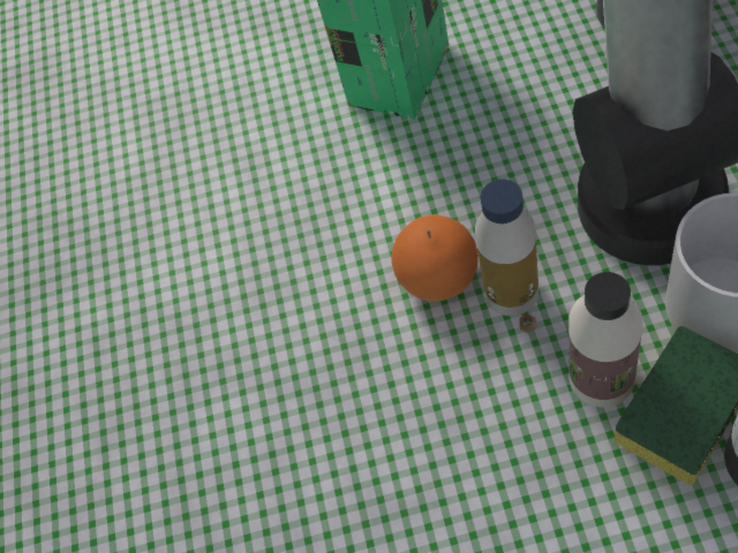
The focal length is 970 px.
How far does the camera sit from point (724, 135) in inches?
27.63

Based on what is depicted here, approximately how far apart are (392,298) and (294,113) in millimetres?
236

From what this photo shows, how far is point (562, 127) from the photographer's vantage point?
88.9 centimetres

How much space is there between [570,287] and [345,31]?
29.4 cm

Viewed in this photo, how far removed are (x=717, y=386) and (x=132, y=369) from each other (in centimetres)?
47.7

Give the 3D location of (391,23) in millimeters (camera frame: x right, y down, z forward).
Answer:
(19, -212, 816)

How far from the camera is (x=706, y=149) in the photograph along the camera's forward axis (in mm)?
704

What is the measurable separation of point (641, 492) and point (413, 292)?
23.4 centimetres

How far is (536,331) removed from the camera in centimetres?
79.1

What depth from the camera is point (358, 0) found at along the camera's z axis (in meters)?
0.808

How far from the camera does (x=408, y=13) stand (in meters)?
0.840

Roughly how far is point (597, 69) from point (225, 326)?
0.421 metres

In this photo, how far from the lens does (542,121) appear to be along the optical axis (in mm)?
896

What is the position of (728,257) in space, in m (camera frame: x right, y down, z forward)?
(0.292, -0.015, 0.786)

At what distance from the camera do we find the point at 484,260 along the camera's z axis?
0.742 meters

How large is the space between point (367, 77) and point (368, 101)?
36 millimetres

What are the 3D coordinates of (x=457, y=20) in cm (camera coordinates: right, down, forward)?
(8.9, -25.8, 97.8)

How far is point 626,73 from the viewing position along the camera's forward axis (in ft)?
2.199
